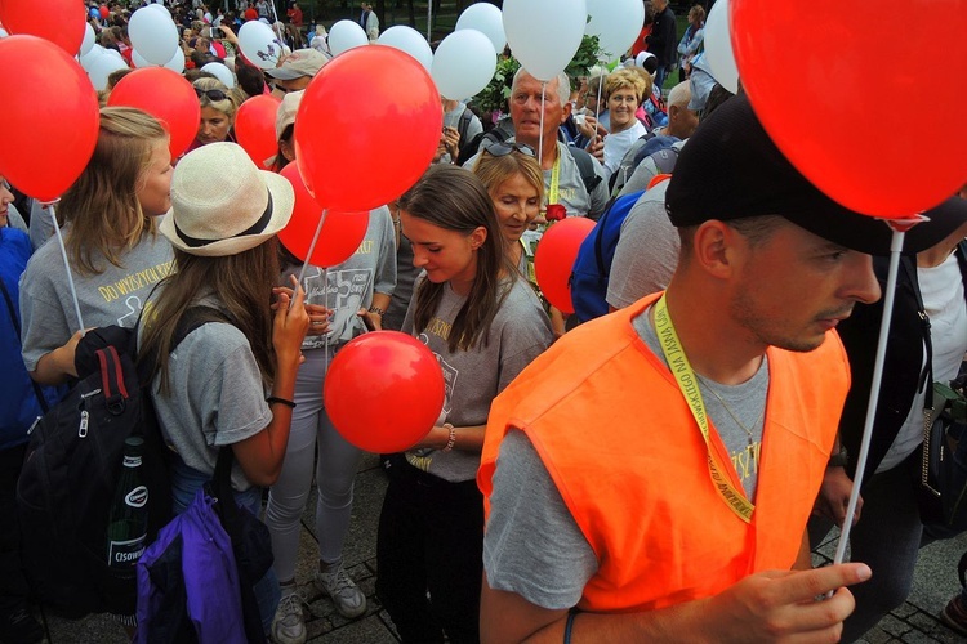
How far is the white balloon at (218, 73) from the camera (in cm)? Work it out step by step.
Endpoints: (204, 65), (235, 86)
Real size ≈ 39.3 cm
Size in the image = sqrt((235 - 204)^2 + (86 - 65)^2) = 37 px
Focal length ≈ 710 px
Distance = focal length * real size / size in the image = 710 * 39.3 / 37 = 754.1 cm
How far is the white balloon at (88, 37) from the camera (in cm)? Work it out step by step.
Endpoints: (89, 23), (80, 56)
Real size ≈ 32.8 cm
Size in the image = sqrt((89 - 80)^2 + (56 - 23)^2) = 34 px
Distance = focal length * real size / size in the image = 710 * 32.8 / 34 = 684.9 cm
